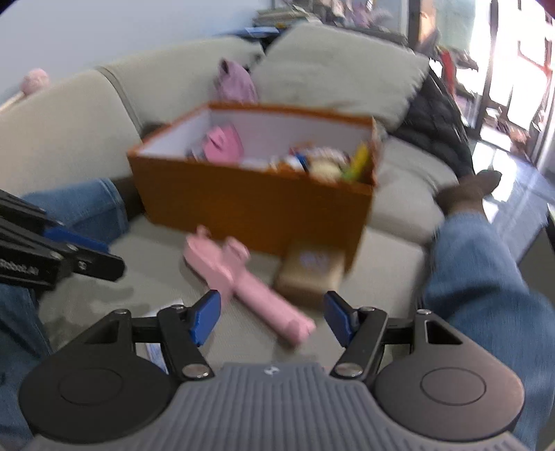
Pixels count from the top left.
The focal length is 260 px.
**i need the depth for the point at [82, 217]
Answer in millimeters.**
273 mm

**Is the point at [105, 170] more in the foreground than the point at [169, 186]? Answer yes or no.**
No

**Is the camera more than 400 mm away from the point at [277, 15]? Answer yes or no.**
Yes

**Work out how far the point at [103, 199] is from the camera's viewpoint. Answer in millimeters.**
297 mm

